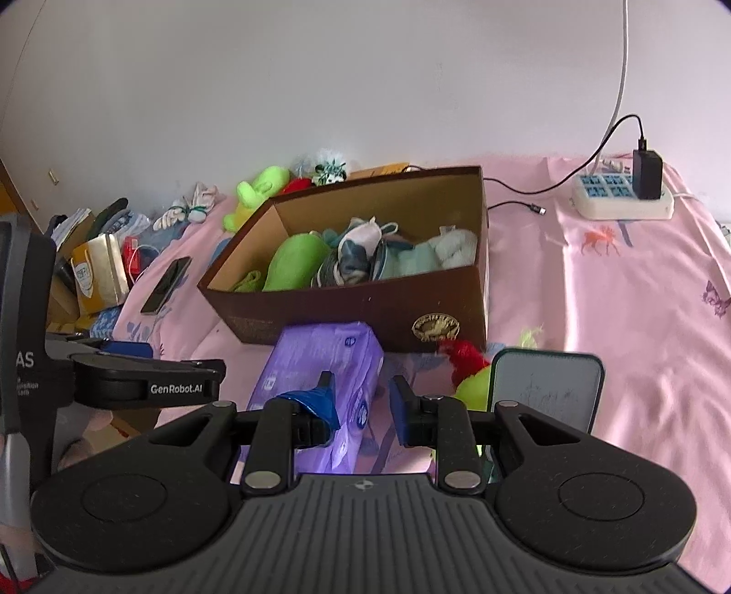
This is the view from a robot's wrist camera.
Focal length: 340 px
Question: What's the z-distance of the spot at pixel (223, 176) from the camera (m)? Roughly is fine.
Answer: 0.83 m

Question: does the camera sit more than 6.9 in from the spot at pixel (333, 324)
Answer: Yes

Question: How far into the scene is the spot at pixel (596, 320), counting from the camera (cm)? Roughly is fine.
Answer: 29 cm

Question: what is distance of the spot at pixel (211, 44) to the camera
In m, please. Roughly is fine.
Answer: 0.55 m

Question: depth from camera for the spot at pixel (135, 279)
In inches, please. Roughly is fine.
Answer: 29 in

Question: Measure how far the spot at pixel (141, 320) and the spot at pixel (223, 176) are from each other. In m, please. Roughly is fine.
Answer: 0.45 m

